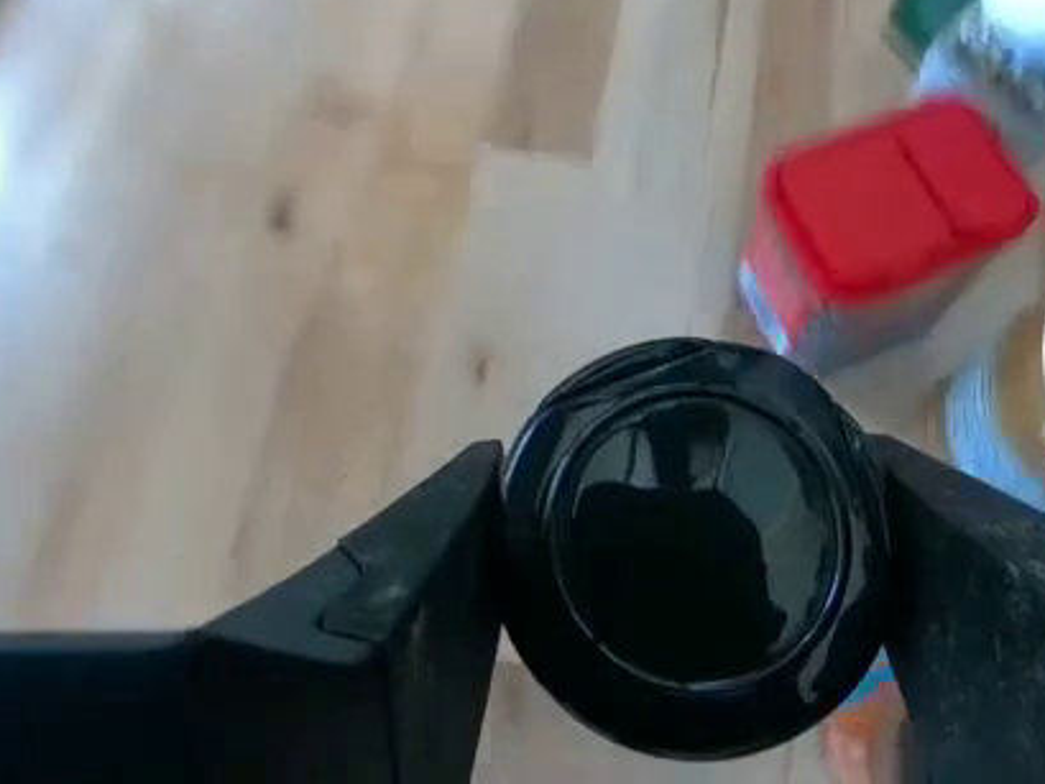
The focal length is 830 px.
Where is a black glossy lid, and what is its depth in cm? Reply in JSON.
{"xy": [698, 552], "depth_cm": 8.7}
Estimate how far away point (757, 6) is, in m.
0.340
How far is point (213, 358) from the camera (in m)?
0.298
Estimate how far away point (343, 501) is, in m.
0.278
